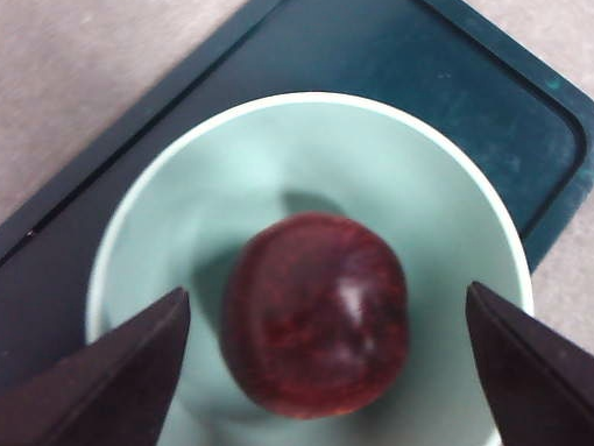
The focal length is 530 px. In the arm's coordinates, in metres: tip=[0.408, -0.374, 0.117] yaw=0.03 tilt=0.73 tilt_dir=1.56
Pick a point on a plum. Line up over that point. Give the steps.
Plum: at (316, 314)
Where the gripper would land: (331, 315)
Offset right in the image: about -0.004 m
Offset up in the image: about 0.000 m
Image right, in the arm's axes = (cos(yaw), sin(yaw)) = (cos(0.03), sin(0.03)) = (1.000, 0.030)
Image up, in the arm's axes = (-sin(yaw), cos(yaw)) = (-0.030, 1.000)
Move = offset right * image right + offset up * image up = -0.004 * (1.000, 0.030) + 0.000 * (-0.030, 1.000) = (-0.004, 0.000) m
New position = tip + move = (0.408, -0.374) + (-0.004, 0.000) = (0.404, -0.374) m
Length of the move = sqrt((-0.004)^2 + 0.000^2) = 0.004 m
Lined up already (within 0.02 m)? 0.004 < 0.02, so yes
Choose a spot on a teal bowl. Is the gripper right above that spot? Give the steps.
Teal bowl: at (199, 185)
Where the gripper would land: (331, 315)
Offset right in the image: about -0.043 m
Offset up in the image: about 0.043 m
Image right, in the arm's axes = (cos(yaw), sin(yaw)) = (cos(0.03), sin(0.03)) = (1.000, 0.030)
Image up, in the arm's axes = (-sin(yaw), cos(yaw)) = (-0.030, 1.000)
Move = offset right * image right + offset up * image up = -0.043 * (1.000, 0.030) + 0.043 * (-0.030, 1.000) = (-0.044, 0.042) m
New position = tip + move = (0.408, -0.374) + (-0.044, 0.042) = (0.364, -0.332) m
Length of the move = sqrt((-0.044)^2 + 0.042^2) = 0.061 m
Lined up (within 0.02 m)? 0.061 >= 0.02, so no
